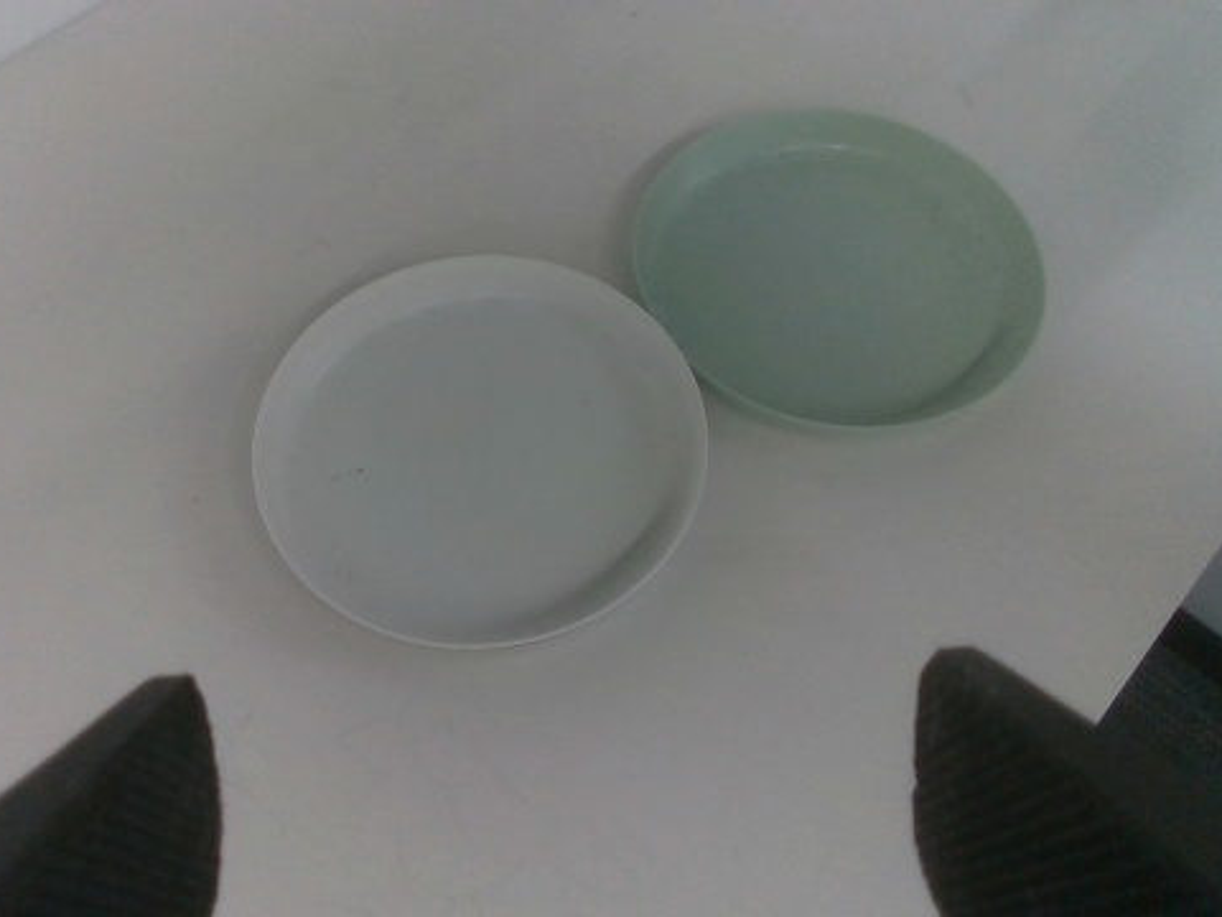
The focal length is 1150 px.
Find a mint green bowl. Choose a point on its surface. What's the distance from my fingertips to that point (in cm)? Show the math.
Where the fingertips would meet: pixel (583, 741), depth ≈ 11.9 cm
Mint green bowl: pixel (836, 250), depth ≈ 56.9 cm
Ahead = object depth − fingertip depth = 56.9 − 11.9 = 45.0 cm
Right of the fingertips ≈ 13.9 cm
Down from the fingertips ≈ -13.4 cm
Total distance = √(ahead² + right² + down²) = √(45.0² + 13.9² + (-13.4)²) = 49.0 cm
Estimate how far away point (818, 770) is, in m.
0.43
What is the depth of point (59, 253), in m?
0.56
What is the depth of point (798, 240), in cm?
57.1
